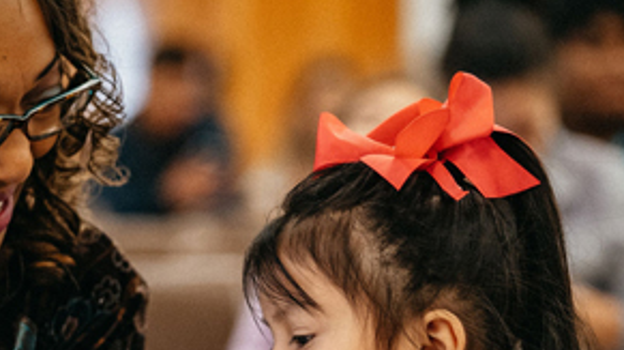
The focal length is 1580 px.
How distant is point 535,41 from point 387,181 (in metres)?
1.68

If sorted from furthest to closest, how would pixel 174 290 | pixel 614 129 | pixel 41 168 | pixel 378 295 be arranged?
pixel 614 129, pixel 174 290, pixel 41 168, pixel 378 295

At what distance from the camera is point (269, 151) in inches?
393

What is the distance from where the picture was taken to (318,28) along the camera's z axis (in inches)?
397

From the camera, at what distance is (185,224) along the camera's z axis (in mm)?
5816

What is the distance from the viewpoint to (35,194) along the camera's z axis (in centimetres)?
159

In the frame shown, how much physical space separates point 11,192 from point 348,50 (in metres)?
8.57

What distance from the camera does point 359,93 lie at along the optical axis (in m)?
2.84

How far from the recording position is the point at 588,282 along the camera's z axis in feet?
10.2

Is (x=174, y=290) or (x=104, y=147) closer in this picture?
(x=104, y=147)

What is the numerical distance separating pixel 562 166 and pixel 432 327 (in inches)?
71.0

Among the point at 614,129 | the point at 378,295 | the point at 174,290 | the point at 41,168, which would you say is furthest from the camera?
the point at 614,129

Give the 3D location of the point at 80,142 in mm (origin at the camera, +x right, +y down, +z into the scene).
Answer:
(-235, -33, 1601)

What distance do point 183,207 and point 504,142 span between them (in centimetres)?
550

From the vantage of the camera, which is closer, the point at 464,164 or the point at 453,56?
the point at 464,164

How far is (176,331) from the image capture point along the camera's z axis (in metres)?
2.79

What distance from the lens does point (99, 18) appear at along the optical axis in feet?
5.47

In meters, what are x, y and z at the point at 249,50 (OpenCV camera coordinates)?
(-0.40, -0.79, 10.11)

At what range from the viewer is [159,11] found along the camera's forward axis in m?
10.1

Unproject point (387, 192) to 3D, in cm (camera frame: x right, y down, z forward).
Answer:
(6, 1, 136)

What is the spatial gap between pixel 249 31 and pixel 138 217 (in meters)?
3.48

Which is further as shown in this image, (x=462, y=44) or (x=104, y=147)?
(x=462, y=44)

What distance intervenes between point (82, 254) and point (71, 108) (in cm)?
18
